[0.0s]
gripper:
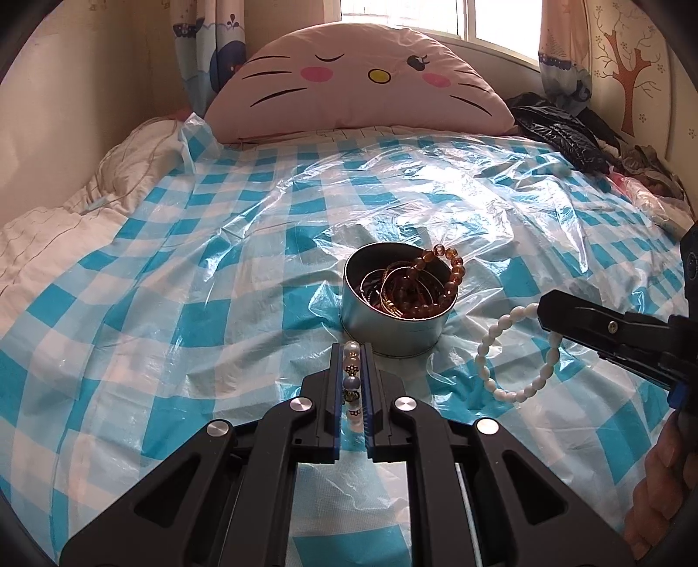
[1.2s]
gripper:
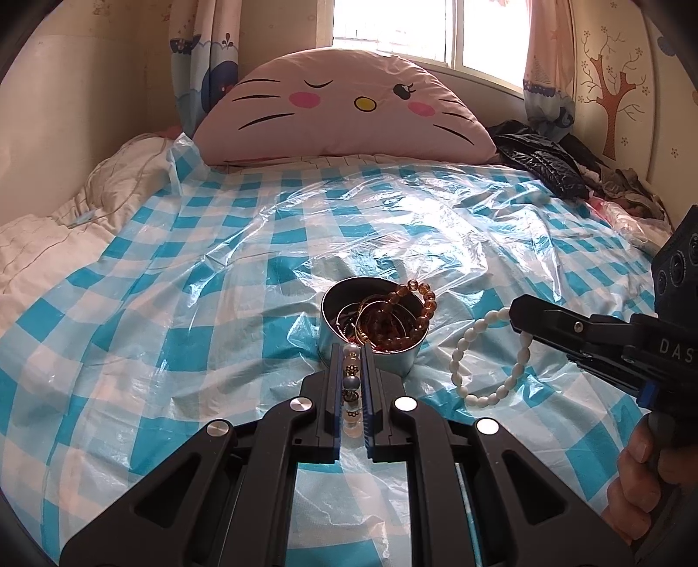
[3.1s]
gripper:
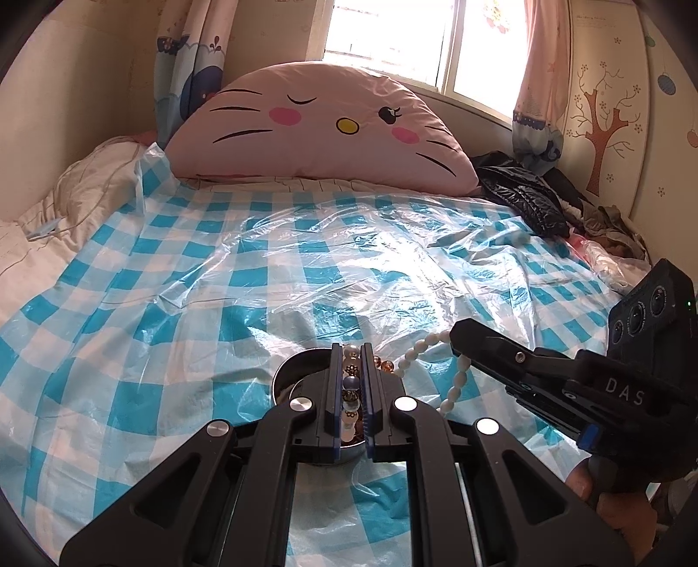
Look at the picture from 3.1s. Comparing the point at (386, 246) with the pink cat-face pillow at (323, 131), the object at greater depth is the pink cat-face pillow at (323, 131).
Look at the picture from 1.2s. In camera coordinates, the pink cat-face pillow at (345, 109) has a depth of 724 mm.
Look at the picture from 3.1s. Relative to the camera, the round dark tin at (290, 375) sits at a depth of 222 mm.
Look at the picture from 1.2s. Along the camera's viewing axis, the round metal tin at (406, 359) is 208 mm out.
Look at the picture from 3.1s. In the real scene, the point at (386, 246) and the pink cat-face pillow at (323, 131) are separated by 461 mm, point to point.
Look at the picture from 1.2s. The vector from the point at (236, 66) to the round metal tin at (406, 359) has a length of 1102 mm.
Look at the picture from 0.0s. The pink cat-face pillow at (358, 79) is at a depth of 654 mm.
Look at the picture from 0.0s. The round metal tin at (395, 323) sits 185 mm from the camera.
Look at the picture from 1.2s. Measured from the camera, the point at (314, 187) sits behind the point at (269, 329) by 392 mm.
